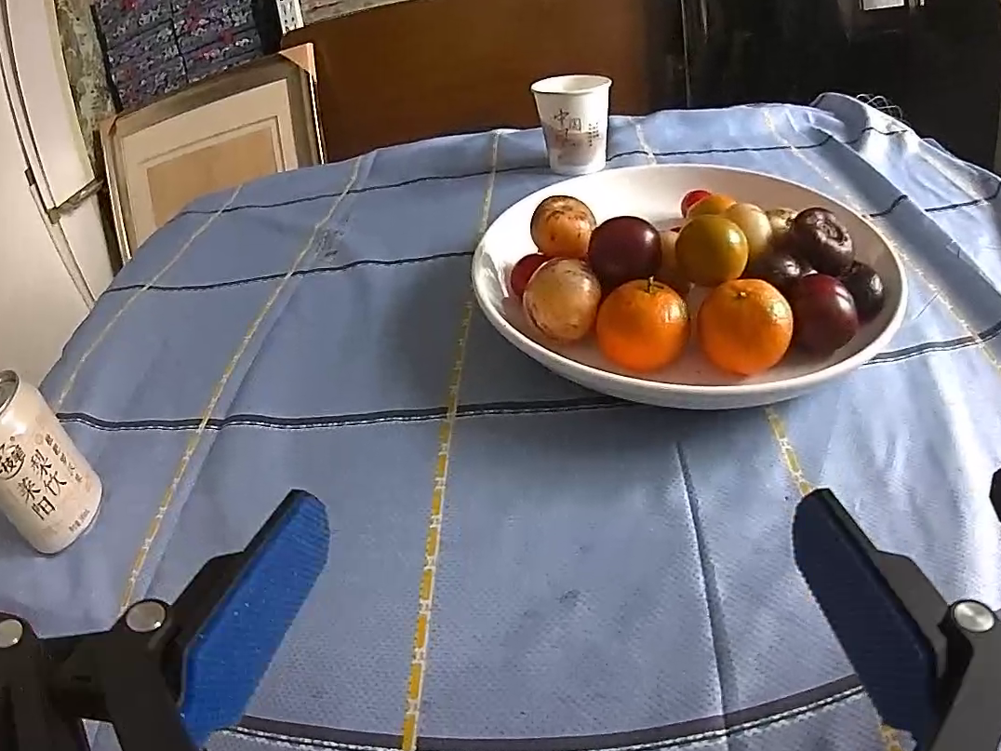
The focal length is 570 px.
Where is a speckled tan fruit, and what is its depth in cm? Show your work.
Location: (561, 300)
Edge pixels: (538, 268), (588, 333)
Size in the image = √((588 − 538)² + (333 − 268)²) = 82 px
Actual size ≈ 4.2 cm
Distance = focal length × actual size / size in the image = 570 × 4.2 / 82 = 29.2 cm
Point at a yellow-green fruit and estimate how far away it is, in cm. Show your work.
Location: (713, 248)
Edge pixels: (674, 252), (749, 248)
Size in the image = √((749 − 674)² + (252 − 248)²) = 75 px
Actual size ≈ 3.9 cm
Distance = focal length × actual size / size in the image = 570 × 3.9 / 75 = 29.6 cm
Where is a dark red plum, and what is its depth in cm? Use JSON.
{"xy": [824, 314], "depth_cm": 26.6}
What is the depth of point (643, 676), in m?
0.174
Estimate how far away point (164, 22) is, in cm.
109.2
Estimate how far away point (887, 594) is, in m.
0.071
